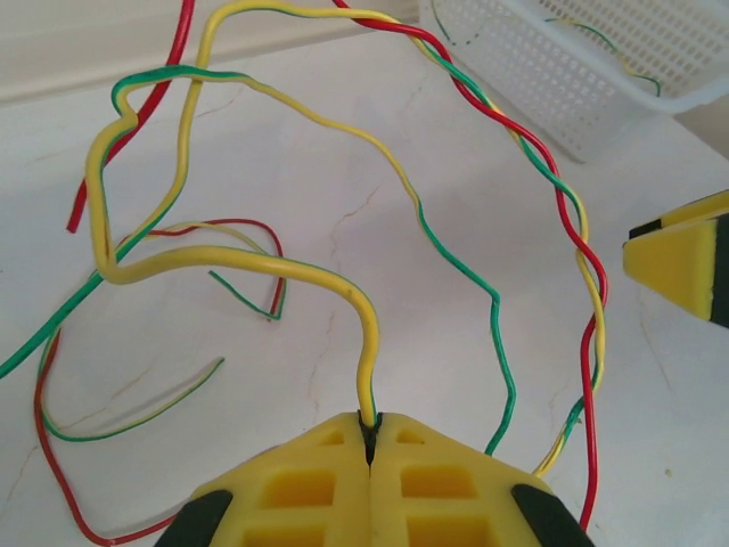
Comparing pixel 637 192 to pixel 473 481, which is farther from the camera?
pixel 637 192

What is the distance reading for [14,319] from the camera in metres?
0.282

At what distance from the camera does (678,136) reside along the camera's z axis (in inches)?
20.45

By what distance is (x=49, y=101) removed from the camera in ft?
1.264

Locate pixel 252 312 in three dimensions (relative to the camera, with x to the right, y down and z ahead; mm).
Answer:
(-79, 28, 312)

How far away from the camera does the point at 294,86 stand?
0.454 metres

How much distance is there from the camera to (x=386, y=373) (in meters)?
0.304

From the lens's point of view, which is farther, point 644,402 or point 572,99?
point 572,99

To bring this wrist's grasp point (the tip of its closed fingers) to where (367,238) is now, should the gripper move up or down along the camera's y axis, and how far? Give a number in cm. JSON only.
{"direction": "up", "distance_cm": 6.2}

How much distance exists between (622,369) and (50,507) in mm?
378

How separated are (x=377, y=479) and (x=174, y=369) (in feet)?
0.821

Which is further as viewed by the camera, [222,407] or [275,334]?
[275,334]

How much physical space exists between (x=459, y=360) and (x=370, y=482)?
263mm

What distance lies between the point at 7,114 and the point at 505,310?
1.441 ft

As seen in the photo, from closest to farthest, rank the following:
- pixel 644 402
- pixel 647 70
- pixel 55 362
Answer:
pixel 55 362
pixel 644 402
pixel 647 70

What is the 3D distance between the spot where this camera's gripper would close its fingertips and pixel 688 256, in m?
0.134

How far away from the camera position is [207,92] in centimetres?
42.7

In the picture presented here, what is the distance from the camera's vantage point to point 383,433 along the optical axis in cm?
8.1

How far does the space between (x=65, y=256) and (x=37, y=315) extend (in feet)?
0.151

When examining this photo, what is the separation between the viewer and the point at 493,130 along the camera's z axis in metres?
0.468

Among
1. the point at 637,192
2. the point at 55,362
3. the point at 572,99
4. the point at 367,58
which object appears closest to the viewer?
the point at 55,362

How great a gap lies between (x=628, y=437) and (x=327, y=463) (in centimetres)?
31.4

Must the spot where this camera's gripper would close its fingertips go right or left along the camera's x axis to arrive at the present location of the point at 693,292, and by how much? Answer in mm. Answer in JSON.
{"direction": "right", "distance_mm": 113}

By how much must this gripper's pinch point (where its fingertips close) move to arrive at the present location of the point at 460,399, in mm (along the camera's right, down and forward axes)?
(63, 51, 209)

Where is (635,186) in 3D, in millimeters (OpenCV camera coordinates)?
(278, -89, 457)

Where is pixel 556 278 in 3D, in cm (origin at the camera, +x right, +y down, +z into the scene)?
(16.0, 0.5, 37.4)

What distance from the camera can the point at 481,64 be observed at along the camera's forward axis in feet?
1.614
